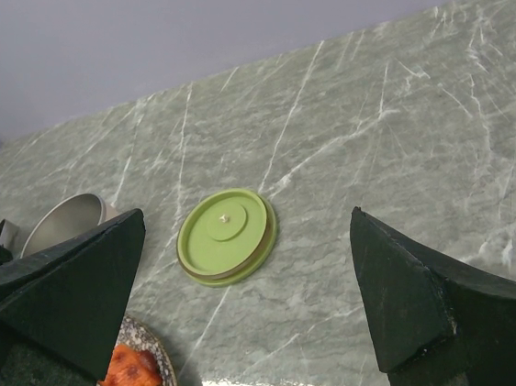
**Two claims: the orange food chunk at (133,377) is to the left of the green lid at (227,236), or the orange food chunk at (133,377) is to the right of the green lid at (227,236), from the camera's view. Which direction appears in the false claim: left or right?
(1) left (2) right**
2

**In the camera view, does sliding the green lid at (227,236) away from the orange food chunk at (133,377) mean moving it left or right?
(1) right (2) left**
1

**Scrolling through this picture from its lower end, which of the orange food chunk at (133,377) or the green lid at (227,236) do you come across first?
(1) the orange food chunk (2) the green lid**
1

